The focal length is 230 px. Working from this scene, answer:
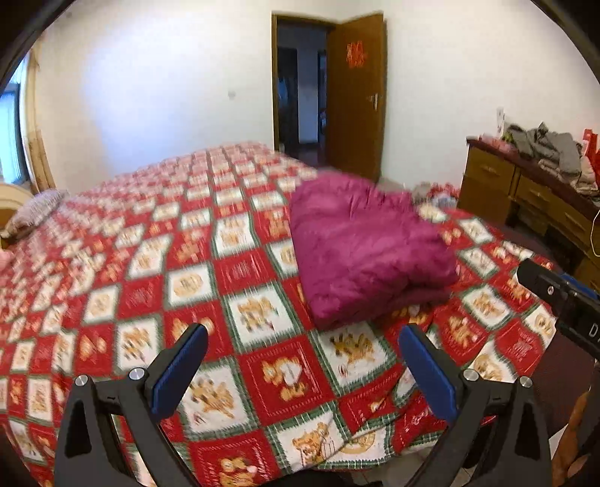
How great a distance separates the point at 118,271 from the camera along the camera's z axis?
33.1cm

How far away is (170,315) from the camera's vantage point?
0.264m

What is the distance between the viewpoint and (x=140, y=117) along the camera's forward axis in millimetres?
1414

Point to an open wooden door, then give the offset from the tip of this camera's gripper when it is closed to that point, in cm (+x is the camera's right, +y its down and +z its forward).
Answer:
[354,97], offset (55.9, -173.9, 184.9)

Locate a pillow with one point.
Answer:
[36, 210]

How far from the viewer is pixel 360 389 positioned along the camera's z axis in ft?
0.638

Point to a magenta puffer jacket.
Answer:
[360, 247]

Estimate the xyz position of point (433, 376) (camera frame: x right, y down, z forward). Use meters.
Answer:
(0.053, 0.048, 0.074)

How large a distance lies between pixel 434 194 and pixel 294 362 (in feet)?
5.632

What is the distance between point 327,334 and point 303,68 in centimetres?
439.7

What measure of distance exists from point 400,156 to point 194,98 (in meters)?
2.046

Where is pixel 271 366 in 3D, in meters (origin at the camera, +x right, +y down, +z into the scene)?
(-0.032, 0.112, 0.217)

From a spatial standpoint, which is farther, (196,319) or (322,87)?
(322,87)

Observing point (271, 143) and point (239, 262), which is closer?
point (239, 262)

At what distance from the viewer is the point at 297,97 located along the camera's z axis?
3.308 m

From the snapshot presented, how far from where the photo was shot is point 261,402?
0.606 ft

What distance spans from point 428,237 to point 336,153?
2.720 meters

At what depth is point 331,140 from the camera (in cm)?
262.4

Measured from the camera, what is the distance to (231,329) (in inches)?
10.00
